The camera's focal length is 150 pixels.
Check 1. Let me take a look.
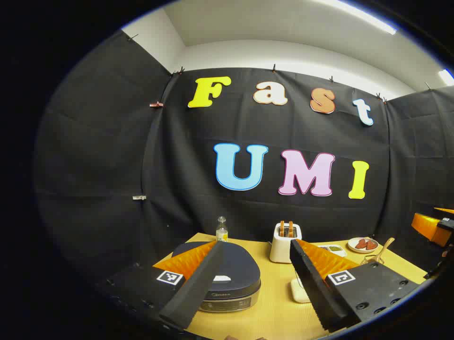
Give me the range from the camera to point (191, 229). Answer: Roughly 91.9 cm from the viewpoint.
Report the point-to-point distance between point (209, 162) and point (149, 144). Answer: I get 46.8 cm.
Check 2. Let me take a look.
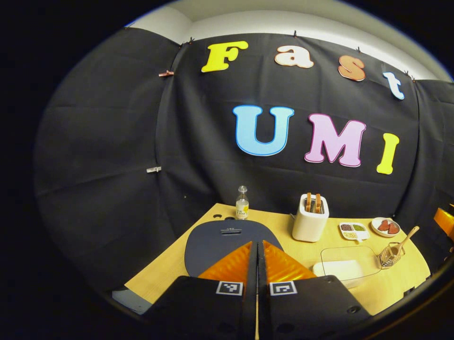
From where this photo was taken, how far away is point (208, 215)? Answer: 76.8 cm or so.
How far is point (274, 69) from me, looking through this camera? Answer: I'd estimate 64.6 cm.
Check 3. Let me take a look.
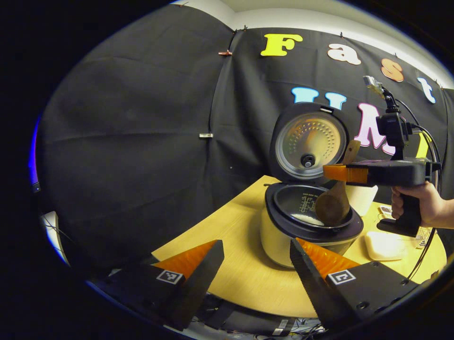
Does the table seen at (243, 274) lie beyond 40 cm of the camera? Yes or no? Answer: No
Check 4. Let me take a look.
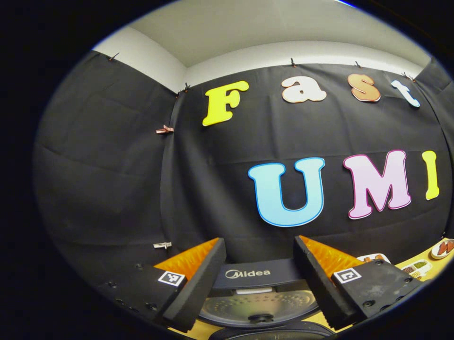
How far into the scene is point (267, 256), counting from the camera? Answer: I'd say 50.6 cm.
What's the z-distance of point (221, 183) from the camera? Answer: 67.8 cm or so.
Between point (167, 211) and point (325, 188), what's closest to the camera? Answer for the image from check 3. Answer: Should be point (325, 188).
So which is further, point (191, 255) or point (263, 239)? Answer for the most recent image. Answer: Point (263, 239) is farther.
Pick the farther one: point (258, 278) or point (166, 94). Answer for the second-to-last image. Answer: The more distant is point (166, 94).
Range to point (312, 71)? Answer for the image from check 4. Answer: Around 61.0 cm.
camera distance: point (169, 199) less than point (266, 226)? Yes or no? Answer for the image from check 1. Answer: No
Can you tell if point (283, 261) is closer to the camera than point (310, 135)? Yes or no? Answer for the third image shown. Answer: Yes
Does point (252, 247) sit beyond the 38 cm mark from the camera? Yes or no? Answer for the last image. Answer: Yes
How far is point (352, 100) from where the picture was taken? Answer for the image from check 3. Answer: The camera is 53.8 cm from point (352, 100).
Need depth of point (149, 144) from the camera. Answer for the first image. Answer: About 95.4 cm.
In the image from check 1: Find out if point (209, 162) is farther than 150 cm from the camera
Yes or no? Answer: No
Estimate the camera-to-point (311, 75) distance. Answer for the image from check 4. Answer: Somewhere near 61.0 cm.
